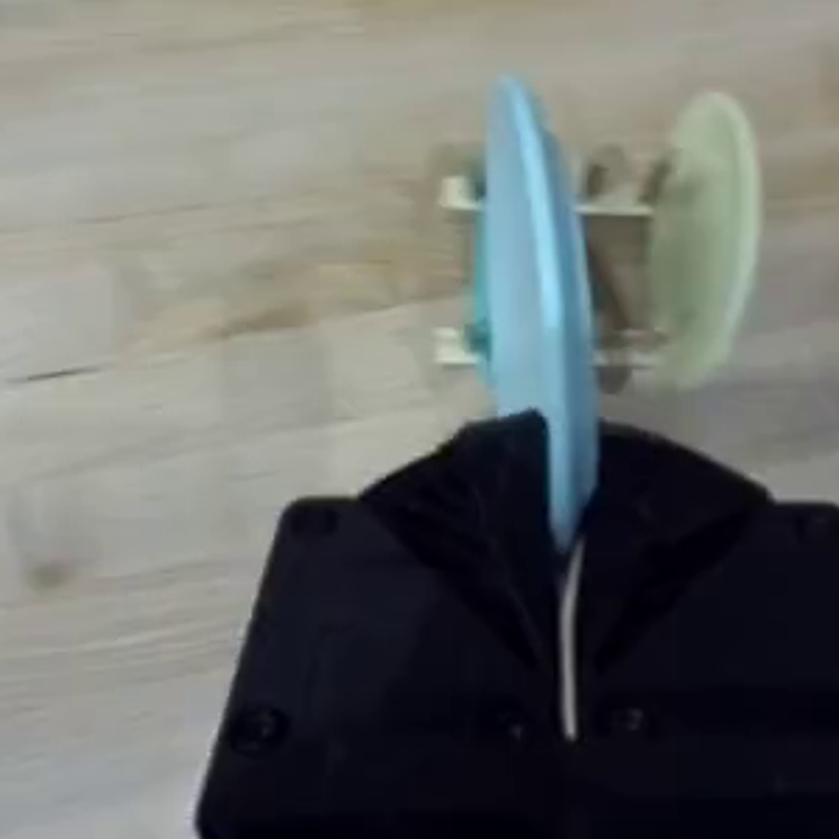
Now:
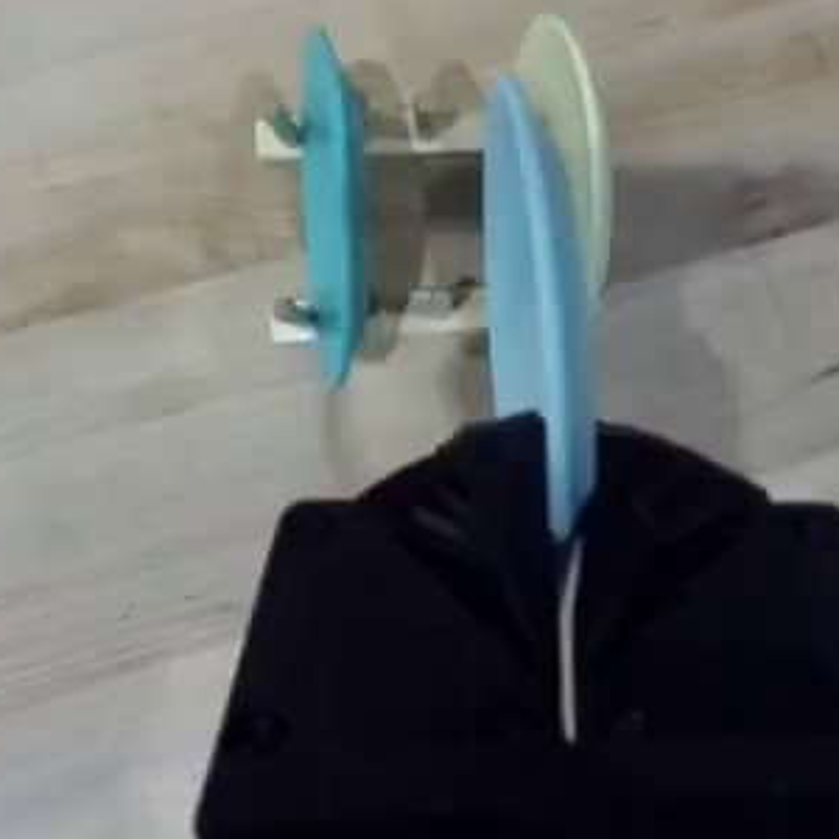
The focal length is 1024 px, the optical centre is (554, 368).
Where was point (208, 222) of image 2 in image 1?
[393, 260]
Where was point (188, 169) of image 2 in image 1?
[381, 215]
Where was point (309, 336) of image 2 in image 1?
[474, 360]
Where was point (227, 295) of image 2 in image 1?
[403, 323]
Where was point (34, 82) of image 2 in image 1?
[263, 136]
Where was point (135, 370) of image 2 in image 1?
[318, 381]
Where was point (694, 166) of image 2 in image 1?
[814, 244]
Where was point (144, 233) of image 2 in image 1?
[338, 266]
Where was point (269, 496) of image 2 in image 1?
hidden
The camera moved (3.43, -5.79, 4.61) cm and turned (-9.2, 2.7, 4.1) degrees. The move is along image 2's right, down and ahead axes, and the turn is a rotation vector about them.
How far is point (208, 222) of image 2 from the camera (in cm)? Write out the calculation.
Match in image 1: (393, 260)
Lens distortion: small
With the camera's turn undone = (393, 260) rotated by (9.2, -2.7, -4.1) degrees = (324, 102)
Disparity in y = 102 - 222 = -120 px
Pixels from centre = 102 - 368 = -266 px
Depth = (focal length * move down - pixels from centre * move ahead) / disparity = (1024 * (-5.79) - (-266) * 4.61) / (-120) = (-5928.96 - (-1226.26)) / (-120) = -4702.7 / (-120) = 39.2 cm
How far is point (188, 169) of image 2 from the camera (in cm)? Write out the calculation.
Match in image 1: (381, 215)
Lens distortion: small
With the camera's turn undone = (381, 215) rotated by (9.2, -2.7, -4.1) degrees = (306, 54)
Disparity in x = 306 - 188 = 118 px
Pixels from centre = 306 - 554 = -248 px
Depth = (focal length * move right - pixels from centre * move ahead) / disparity = (1024 * 3.43 - (-248) * 4.61) / 118 = (3512.32 - (-1143.28)) / 118 = 4655.6 / 118 = 39.5 cm
